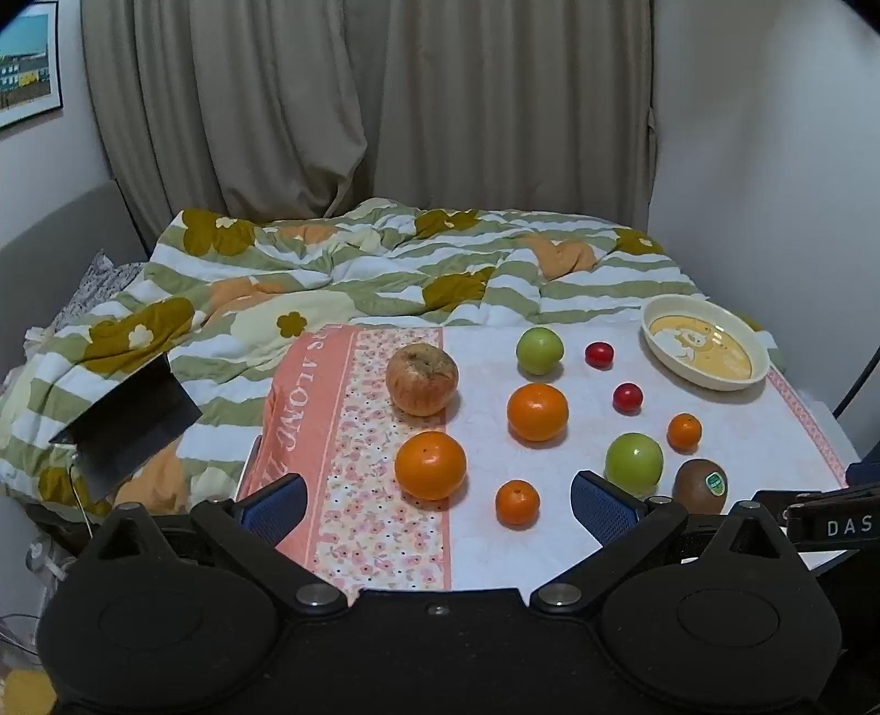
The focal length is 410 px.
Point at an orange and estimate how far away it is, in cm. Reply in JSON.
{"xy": [429, 462], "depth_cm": 32.3}
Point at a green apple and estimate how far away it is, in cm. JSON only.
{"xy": [539, 348], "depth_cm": 43.7}
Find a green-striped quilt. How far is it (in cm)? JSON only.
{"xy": [224, 293], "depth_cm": 92.6}
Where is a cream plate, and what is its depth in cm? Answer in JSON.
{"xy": [698, 339], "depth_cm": 50.4}
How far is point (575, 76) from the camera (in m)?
1.15
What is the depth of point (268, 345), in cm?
82.1
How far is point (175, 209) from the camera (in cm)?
129.7
